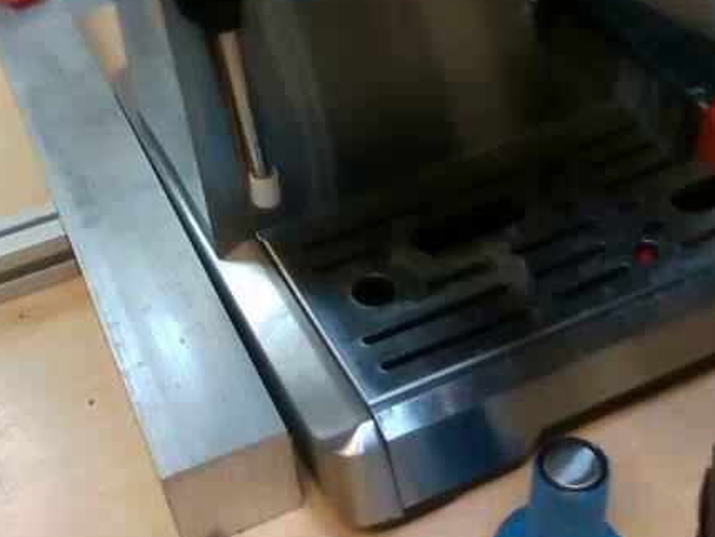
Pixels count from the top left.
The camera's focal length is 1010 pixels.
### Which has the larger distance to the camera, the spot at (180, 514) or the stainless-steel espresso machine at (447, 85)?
the stainless-steel espresso machine at (447, 85)

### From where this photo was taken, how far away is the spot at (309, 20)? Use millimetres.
~398 mm

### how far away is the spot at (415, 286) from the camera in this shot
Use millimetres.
~419 mm

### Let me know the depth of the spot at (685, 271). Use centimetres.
~41.6 cm

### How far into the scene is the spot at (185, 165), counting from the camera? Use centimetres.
~46.4 cm

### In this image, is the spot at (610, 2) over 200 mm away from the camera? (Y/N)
Y

